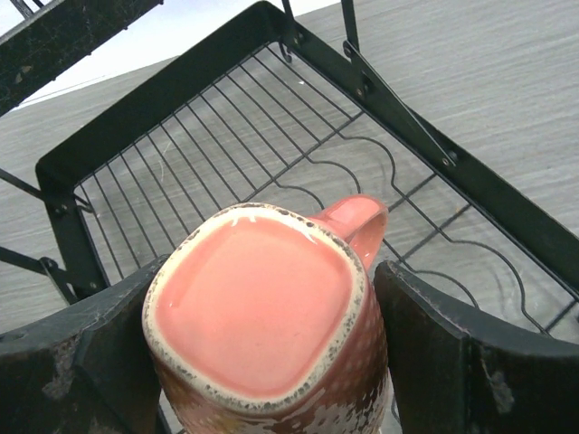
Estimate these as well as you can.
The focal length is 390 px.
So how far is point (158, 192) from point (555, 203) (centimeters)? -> 34.0 centimeters
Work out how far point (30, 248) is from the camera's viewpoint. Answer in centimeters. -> 42.2 centimeters
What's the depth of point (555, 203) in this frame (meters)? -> 0.294 meters
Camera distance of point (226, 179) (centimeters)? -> 36.6 centimeters
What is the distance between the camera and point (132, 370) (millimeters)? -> 99 millimeters
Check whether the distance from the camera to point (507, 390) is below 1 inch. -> Nope
